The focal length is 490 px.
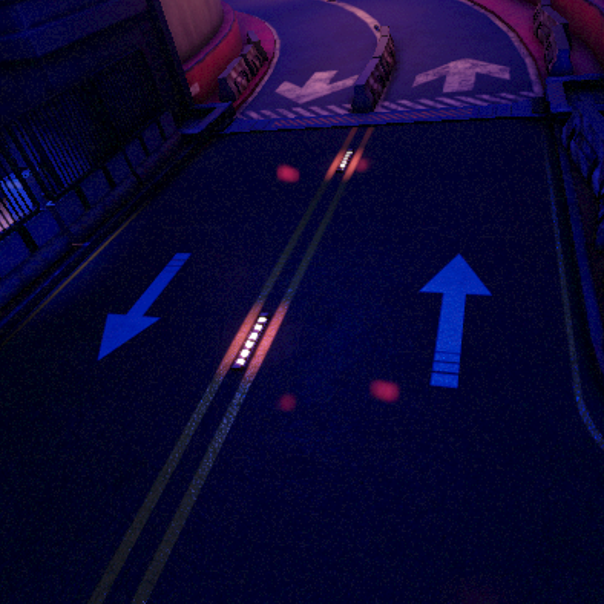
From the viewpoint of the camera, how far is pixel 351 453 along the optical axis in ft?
20.2

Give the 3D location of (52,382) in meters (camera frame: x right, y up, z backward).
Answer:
(-3.98, -1.26, -8.28)

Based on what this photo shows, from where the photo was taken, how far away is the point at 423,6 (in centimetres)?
2366

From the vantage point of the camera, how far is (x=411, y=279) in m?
8.31

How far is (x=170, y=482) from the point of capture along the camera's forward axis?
6433 millimetres

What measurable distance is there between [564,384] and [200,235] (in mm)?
7711

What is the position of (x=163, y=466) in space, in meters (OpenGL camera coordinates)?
(-1.76, -2.09, -6.62)

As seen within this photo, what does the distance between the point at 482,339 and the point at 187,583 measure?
4763mm

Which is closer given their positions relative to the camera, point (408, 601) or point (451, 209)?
point (408, 601)

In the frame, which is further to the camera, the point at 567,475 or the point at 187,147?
the point at 187,147

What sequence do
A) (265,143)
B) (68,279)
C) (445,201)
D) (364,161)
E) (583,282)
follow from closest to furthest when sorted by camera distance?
(583,282) < (445,201) < (68,279) < (364,161) < (265,143)

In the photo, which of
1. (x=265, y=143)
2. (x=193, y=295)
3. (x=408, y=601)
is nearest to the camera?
(x=408, y=601)

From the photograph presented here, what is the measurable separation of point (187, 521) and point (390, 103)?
12892mm

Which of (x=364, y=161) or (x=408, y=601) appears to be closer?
(x=408, y=601)

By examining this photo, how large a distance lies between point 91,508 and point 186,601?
1840 millimetres

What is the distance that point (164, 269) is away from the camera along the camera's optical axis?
10.1m

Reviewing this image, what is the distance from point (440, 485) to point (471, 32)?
62.7 feet

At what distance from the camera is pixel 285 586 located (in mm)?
5236

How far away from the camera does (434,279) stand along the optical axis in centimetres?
819

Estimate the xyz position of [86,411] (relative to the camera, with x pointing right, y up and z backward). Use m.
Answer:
(-3.17, -1.59, -7.64)

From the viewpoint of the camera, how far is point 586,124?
30.1ft

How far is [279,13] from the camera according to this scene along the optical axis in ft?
96.6

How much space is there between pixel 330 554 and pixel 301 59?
19943 mm
